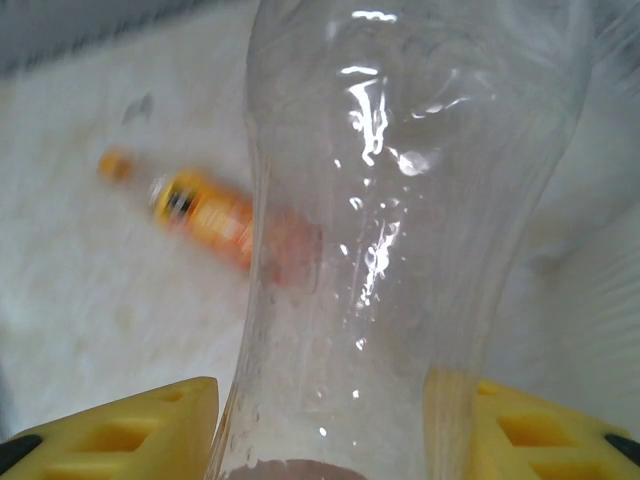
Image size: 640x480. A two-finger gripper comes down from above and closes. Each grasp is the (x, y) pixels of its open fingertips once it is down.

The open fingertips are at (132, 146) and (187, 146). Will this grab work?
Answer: No

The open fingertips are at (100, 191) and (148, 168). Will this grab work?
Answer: Yes

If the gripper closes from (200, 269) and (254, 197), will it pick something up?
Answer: Yes

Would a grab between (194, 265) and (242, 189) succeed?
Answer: Yes

